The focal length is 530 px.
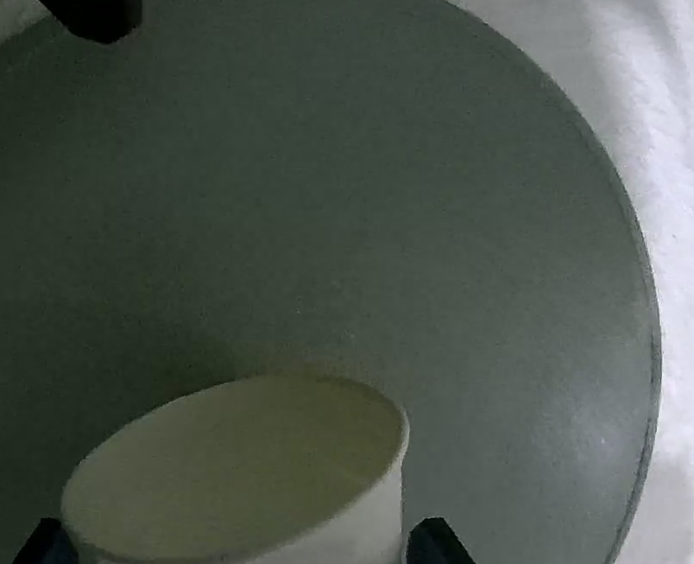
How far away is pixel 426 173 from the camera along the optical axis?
16.2cm

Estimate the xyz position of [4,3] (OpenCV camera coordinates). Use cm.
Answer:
(-9.1, -8.7, 11.6)

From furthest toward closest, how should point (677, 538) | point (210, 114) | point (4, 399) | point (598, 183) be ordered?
point (677, 538) > point (598, 183) > point (210, 114) > point (4, 399)

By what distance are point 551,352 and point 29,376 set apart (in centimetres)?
16.9

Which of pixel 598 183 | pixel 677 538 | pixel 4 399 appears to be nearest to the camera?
pixel 4 399

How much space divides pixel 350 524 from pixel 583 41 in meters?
0.214

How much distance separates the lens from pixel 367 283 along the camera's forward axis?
0.154m

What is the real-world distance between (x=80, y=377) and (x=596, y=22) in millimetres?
247

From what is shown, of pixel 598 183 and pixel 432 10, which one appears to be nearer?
pixel 432 10

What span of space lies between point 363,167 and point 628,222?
0.124m

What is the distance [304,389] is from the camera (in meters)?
0.123

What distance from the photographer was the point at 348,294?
15.1cm

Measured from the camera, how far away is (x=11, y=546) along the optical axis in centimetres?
11.3

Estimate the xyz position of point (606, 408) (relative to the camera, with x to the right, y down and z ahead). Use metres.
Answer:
(0.109, 0.046, 0.197)

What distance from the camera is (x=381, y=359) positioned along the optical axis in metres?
0.155

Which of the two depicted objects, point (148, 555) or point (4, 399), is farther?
point (4, 399)

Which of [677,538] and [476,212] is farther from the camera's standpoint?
[677,538]

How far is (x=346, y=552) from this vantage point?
0.251ft

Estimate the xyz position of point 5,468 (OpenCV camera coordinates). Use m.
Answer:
(-0.090, 0.047, 0.114)

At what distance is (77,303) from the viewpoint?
0.404ft

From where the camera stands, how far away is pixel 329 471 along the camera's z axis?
8.6 centimetres

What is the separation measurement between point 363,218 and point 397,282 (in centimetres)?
2.1

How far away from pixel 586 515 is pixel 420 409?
10.5 centimetres
